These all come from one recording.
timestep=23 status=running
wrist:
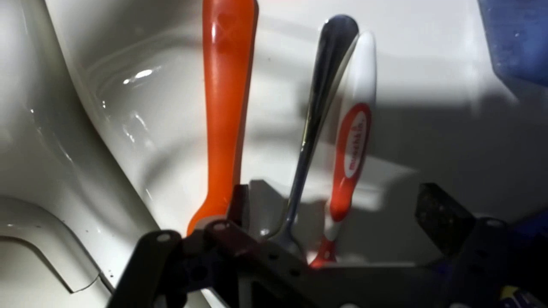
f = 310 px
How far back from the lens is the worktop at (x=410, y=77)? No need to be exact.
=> 170 mm
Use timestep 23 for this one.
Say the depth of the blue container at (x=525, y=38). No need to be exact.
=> 165 mm
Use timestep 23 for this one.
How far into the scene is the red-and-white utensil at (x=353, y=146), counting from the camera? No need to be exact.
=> 177 mm
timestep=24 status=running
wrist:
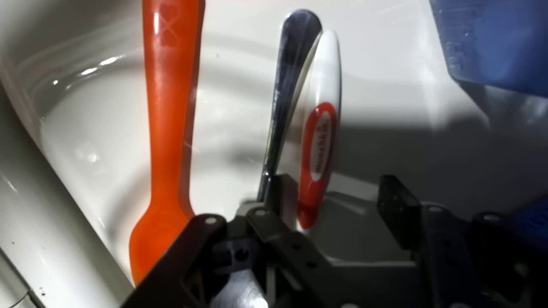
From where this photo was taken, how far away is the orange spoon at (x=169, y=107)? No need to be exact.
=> 147 mm
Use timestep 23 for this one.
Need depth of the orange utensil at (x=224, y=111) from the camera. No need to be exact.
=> 157 mm
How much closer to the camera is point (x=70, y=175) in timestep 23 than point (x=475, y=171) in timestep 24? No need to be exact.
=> 34 mm
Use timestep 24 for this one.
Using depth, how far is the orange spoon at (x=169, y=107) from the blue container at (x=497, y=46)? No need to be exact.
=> 171 mm
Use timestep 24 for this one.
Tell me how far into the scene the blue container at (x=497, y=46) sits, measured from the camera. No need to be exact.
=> 166 mm
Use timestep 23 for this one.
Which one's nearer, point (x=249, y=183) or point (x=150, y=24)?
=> point (x=150, y=24)
